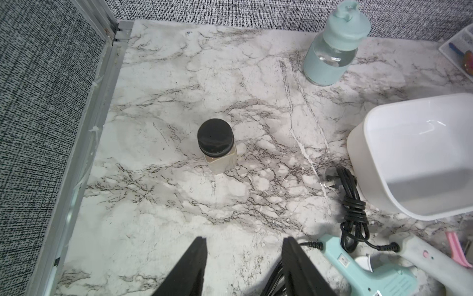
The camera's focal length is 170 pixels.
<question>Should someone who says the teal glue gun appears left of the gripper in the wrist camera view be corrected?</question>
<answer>yes</answer>
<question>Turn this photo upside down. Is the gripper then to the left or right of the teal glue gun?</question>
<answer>right</answer>
